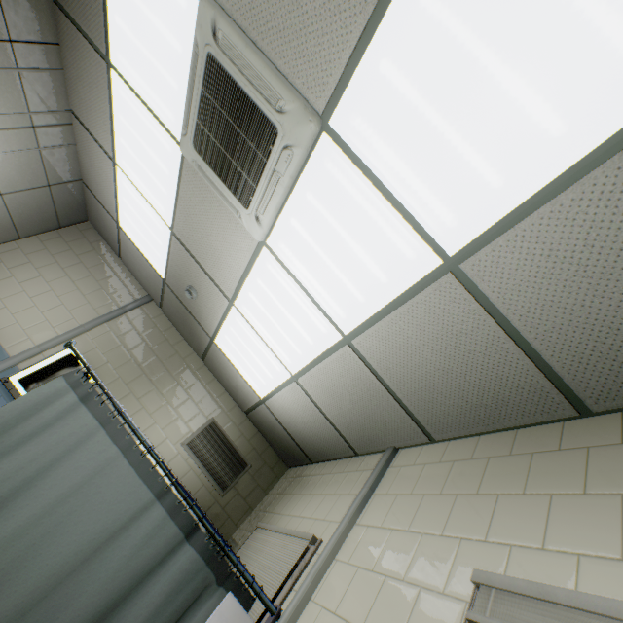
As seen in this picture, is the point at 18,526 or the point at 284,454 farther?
the point at 284,454

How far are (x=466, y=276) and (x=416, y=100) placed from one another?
838 mm

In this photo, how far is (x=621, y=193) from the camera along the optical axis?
1.09 meters

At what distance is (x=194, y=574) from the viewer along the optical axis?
137cm

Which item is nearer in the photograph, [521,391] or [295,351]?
[521,391]

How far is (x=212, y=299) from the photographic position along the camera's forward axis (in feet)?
11.3

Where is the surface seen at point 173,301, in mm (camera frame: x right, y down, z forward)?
(-1850, -137, 4184)

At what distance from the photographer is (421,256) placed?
1.66 meters

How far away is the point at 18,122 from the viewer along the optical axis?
320cm

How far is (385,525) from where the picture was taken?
6.33ft

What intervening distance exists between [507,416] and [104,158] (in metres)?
4.46

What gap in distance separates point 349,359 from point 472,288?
3.67 ft

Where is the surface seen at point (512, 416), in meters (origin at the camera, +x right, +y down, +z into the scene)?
(1.14, 0.60, 1.77)

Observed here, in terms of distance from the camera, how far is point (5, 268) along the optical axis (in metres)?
4.03

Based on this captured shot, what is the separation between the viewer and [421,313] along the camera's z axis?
72.0 inches

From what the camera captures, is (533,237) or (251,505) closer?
(533,237)

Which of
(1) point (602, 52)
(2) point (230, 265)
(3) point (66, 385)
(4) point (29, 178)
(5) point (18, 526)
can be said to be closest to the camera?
(1) point (602, 52)

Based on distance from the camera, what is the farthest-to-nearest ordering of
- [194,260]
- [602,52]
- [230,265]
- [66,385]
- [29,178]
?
[29,178], [194,260], [230,265], [66,385], [602,52]

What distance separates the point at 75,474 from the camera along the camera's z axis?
1.32 m

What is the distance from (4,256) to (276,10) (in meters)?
4.69

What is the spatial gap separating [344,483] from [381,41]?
3087 millimetres

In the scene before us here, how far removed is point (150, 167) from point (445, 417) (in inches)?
130

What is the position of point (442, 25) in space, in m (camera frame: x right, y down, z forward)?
(0.49, -1.07, 1.17)
